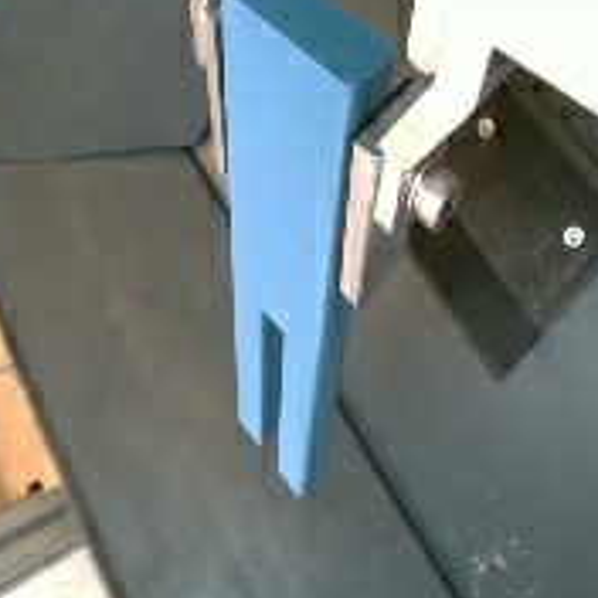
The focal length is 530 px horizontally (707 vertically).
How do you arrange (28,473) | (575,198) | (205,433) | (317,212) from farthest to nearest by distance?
1. (28,473)
2. (205,433)
3. (575,198)
4. (317,212)

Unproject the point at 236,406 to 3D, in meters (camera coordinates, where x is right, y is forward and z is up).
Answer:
(-0.052, 0.435, -0.066)

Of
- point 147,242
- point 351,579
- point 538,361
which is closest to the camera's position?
point 538,361

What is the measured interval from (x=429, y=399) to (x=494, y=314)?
77 millimetres

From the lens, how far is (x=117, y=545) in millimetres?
403

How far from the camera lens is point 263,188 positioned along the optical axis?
143 millimetres

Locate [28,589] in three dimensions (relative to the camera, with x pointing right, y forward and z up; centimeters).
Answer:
(-23.3, 44.3, -18.8)

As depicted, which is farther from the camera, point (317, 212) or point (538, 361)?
point (538, 361)

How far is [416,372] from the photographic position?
0.41m

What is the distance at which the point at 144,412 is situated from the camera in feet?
1.42

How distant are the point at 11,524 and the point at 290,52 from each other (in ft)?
1.41

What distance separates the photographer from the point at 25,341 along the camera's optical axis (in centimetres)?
44.9

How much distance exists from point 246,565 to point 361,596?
0.290 ft

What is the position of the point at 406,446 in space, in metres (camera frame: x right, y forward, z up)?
(0.084, 0.417, -0.087)

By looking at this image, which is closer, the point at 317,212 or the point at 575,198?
the point at 317,212

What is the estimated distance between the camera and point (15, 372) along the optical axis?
44.6 centimetres

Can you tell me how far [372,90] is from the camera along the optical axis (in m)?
0.11

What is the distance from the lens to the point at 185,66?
0.47 meters

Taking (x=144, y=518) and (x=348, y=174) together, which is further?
(x=144, y=518)

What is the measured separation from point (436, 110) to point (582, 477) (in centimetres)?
31.5

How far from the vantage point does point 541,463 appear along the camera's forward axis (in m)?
0.36

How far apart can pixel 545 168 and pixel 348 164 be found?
0.880 feet

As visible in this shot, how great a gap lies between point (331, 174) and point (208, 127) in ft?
1.32
